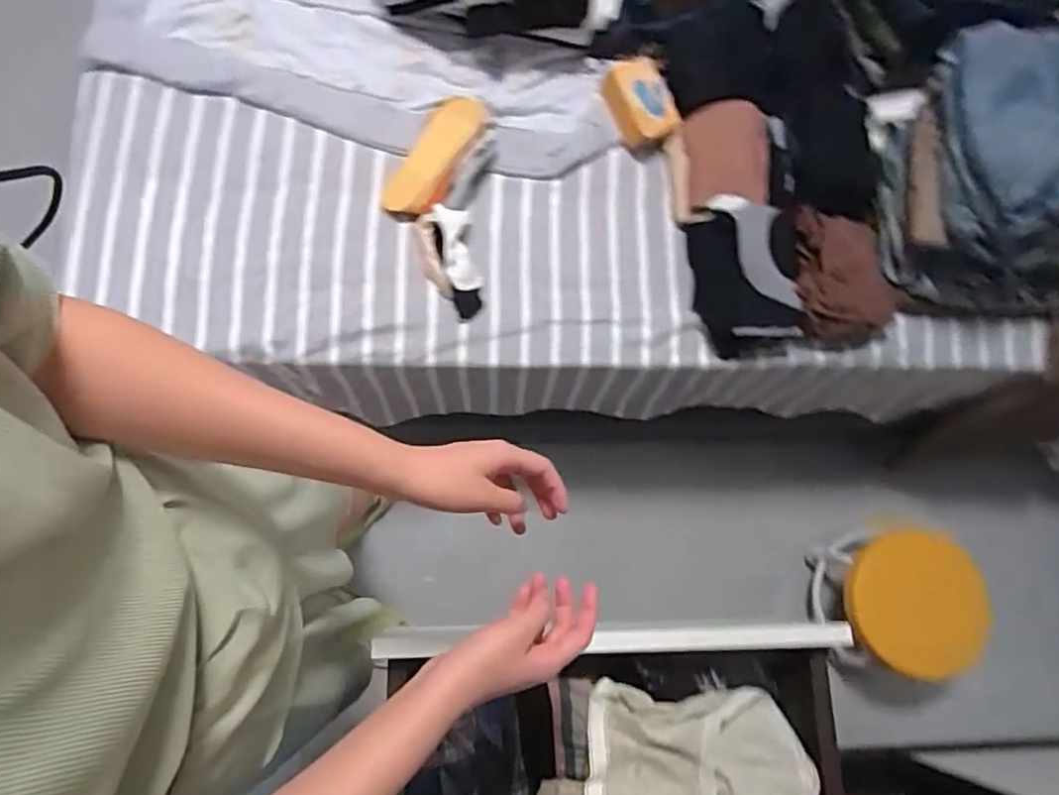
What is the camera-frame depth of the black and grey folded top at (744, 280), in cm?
93.2
